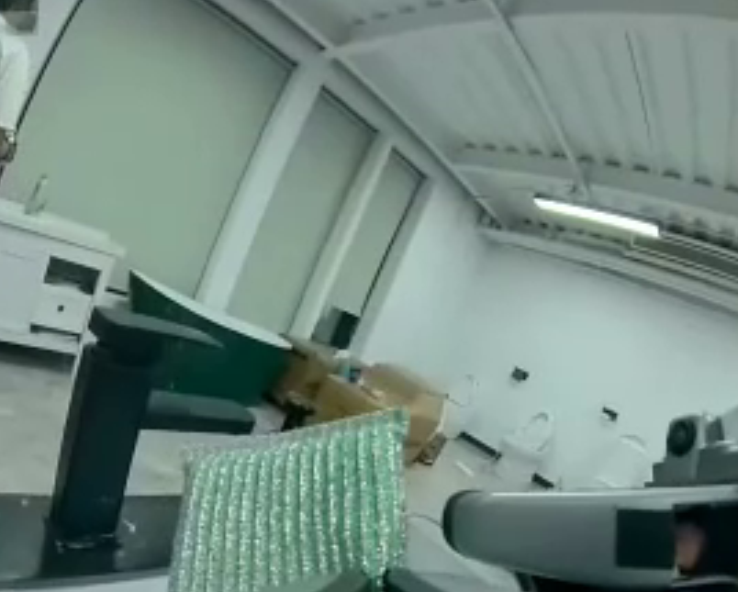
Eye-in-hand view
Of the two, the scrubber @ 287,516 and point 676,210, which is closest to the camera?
I'd say the scrubber @ 287,516.

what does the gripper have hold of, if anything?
it's holding a shiny green ribbed scrubbing pad.

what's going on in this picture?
it's a tilted view of a white room with big covered windows, a bathtub, cardboard boxes and a ceiling light, with a shiny green ribbed pad up close.

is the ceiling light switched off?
no, it's on

